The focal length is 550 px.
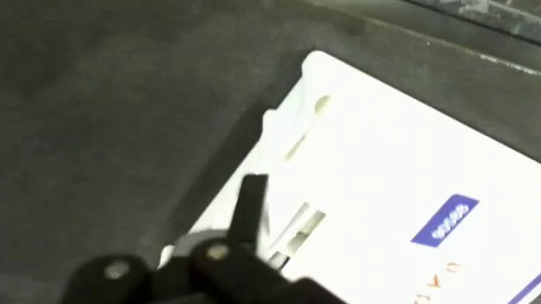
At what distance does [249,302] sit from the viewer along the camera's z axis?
94 mm

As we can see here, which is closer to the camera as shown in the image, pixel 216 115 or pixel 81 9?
pixel 81 9

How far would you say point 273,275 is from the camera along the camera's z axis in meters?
0.104

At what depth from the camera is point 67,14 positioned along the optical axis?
0.257m

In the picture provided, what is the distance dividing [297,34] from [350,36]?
1.05 inches

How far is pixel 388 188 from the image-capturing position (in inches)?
10.15

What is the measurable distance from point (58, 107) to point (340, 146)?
14.7 centimetres

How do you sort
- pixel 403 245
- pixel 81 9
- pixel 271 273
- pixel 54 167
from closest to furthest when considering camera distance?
pixel 271 273 → pixel 81 9 → pixel 403 245 → pixel 54 167

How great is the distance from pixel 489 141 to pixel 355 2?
10.6cm

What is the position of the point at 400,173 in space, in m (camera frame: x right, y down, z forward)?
(0.061, 0.010, 0.254)

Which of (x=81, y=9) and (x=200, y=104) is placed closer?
(x=81, y=9)

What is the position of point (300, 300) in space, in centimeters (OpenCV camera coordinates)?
(0.5, 2.5, 9.2)

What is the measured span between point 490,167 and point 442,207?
0.112 ft

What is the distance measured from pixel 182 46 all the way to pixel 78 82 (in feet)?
0.183

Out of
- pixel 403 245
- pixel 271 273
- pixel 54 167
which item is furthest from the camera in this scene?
pixel 54 167

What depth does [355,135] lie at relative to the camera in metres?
0.245

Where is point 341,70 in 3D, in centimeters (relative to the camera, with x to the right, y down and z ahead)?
(3.5, -4.0, 26.5)

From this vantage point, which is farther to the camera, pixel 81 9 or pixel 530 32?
pixel 530 32

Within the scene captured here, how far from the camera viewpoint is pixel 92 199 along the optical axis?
33.6 cm

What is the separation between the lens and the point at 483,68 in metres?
0.285

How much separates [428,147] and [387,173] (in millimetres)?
24

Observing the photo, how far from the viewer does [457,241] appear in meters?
0.283

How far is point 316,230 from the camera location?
29.3 cm
